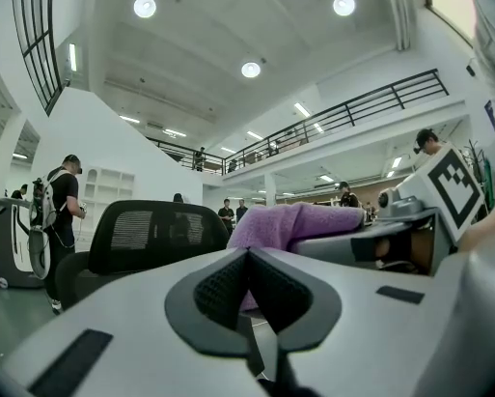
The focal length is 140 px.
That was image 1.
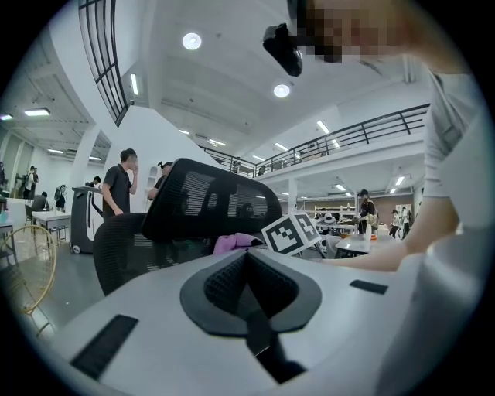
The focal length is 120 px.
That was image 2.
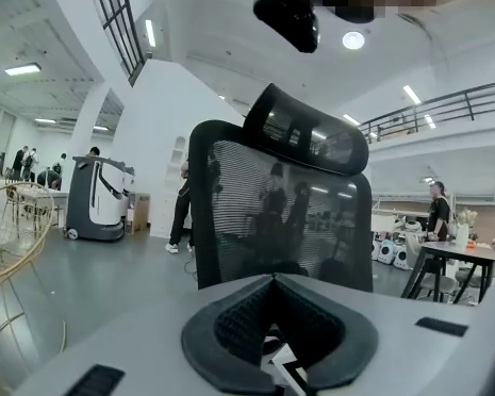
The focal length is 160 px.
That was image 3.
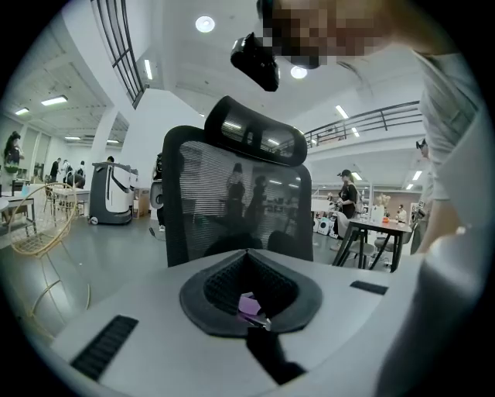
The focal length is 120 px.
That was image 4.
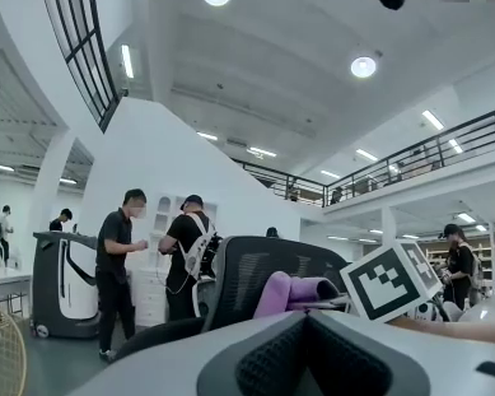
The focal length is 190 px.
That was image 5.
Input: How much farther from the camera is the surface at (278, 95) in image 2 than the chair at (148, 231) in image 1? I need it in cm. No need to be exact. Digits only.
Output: 276
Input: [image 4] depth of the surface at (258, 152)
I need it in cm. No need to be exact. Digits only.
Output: 33
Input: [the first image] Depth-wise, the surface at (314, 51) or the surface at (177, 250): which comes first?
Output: surface at (177, 250)
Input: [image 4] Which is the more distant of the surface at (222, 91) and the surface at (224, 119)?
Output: surface at (222, 91)
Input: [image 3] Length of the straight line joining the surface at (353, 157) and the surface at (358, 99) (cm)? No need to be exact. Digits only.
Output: 657
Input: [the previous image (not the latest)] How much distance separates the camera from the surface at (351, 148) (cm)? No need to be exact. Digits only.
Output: 240
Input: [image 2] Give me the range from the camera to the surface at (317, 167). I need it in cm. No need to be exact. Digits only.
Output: 320
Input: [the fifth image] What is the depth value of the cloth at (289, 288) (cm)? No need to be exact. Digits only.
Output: 23
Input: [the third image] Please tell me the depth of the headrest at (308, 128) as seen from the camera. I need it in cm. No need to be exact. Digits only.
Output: 34
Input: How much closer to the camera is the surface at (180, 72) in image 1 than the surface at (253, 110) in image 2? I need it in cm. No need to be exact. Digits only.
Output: 120
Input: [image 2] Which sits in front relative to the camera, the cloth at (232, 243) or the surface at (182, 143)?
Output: cloth at (232, 243)
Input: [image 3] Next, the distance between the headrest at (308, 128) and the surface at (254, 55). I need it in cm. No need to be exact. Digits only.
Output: 626
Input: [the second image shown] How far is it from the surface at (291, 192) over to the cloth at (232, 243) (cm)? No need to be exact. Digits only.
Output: 409
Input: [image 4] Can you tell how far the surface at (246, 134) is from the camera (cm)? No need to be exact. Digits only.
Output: 30
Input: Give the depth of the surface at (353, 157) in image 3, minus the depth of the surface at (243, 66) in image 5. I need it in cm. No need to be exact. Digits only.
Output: -461
